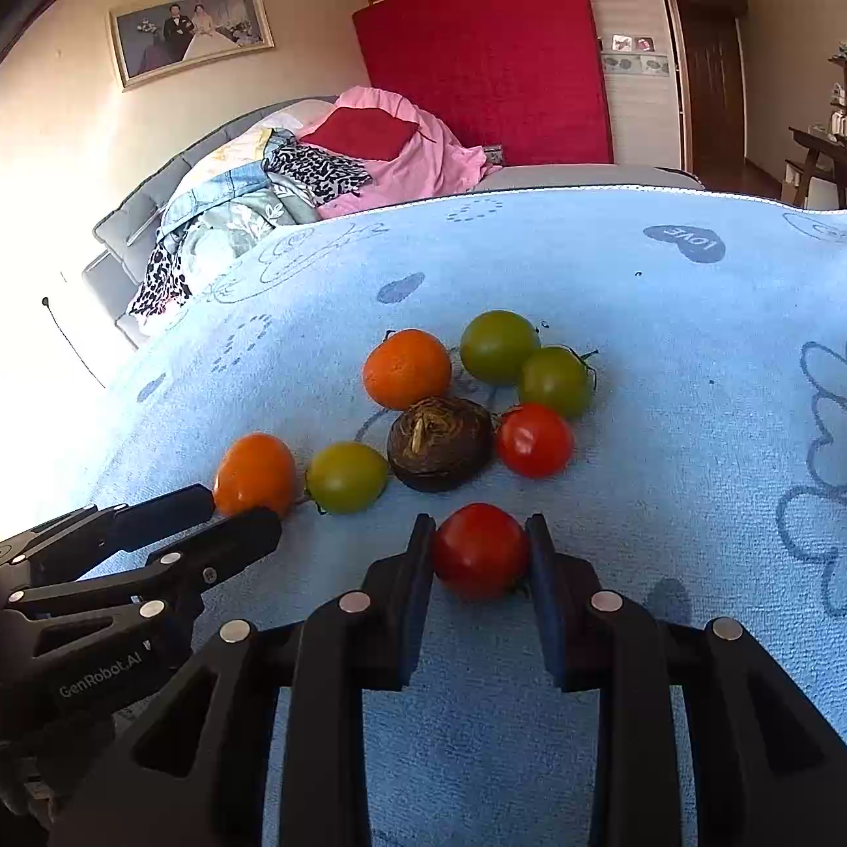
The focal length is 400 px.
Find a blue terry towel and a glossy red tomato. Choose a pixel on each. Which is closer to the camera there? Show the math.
Blue terry towel: at (677, 390), depth ~ 15.9 cm
Glossy red tomato: at (479, 549), depth ~ 10.6 cm
Compare the depths: 10.6 < 15.9
Closer: glossy red tomato
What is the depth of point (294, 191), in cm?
89.7
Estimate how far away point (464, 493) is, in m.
0.15
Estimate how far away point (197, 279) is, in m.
0.79
